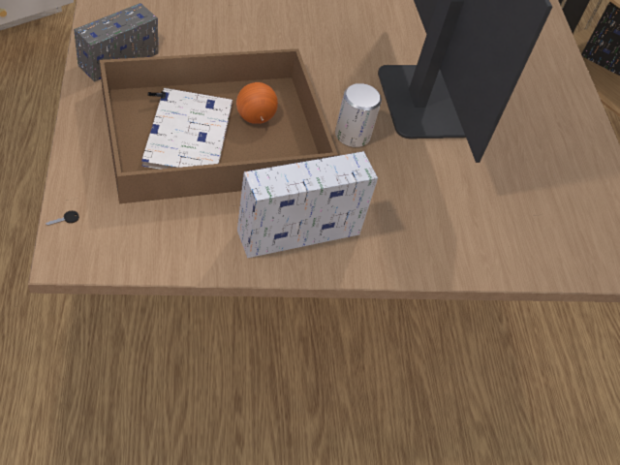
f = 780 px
In camera coordinates, the box at [116, 39] has a depth of 1.54 m.
In camera coordinates, the key at [66, 218] has a depth of 1.36 m.
In camera coordinates, the point at [109, 291] has a depth of 1.31 m.
In camera coordinates, the point at [378, 269] has a depth of 1.39 m.
